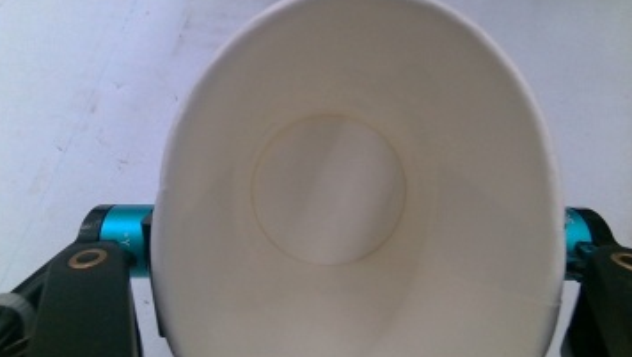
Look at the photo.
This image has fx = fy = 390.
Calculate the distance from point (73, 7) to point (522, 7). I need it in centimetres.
Approx. 28.2 centimetres
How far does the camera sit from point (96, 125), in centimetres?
Approx. 21.5 centimetres
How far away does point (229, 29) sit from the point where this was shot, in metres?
Approx. 0.234 metres
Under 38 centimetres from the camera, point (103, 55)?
Yes
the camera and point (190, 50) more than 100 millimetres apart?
Yes
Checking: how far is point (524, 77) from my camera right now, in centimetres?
Approx. 22.1 centimetres
